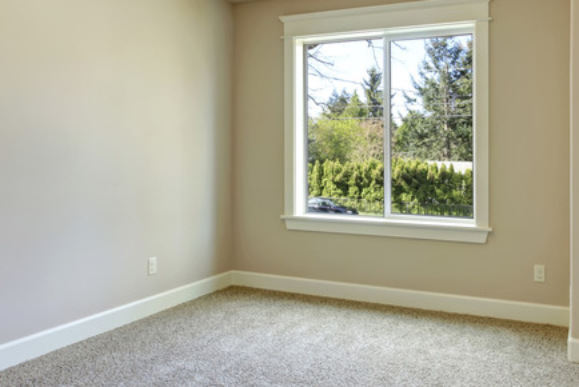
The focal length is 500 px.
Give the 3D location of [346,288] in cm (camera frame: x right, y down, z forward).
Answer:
(49, 78, 410)

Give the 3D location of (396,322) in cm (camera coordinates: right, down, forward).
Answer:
(77, 90, 348)

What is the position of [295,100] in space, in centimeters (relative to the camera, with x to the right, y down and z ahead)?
(7, -80, 427)

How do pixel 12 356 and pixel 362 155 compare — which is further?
pixel 362 155

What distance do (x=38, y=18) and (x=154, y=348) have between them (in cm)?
205

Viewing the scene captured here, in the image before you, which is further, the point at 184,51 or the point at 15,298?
the point at 184,51

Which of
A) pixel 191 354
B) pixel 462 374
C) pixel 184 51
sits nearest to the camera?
pixel 462 374

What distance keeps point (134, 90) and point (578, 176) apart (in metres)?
2.97

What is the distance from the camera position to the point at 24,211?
306 centimetres

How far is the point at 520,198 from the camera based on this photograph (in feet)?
11.1

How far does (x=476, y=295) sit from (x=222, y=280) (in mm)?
2177

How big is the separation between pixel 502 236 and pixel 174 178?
2.53 metres

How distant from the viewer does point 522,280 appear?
3.41 meters

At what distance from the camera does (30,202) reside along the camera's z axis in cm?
308

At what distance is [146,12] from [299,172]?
172 cm

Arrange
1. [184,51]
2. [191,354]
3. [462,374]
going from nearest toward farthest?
[462,374]
[191,354]
[184,51]

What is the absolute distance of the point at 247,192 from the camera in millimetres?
4546

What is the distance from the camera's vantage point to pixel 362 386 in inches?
99.8

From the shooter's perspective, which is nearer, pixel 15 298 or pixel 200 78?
pixel 15 298

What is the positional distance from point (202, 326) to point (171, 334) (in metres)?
0.21

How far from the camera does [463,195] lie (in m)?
3.67

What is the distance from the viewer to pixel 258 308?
3902mm

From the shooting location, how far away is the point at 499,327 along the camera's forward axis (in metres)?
3.27
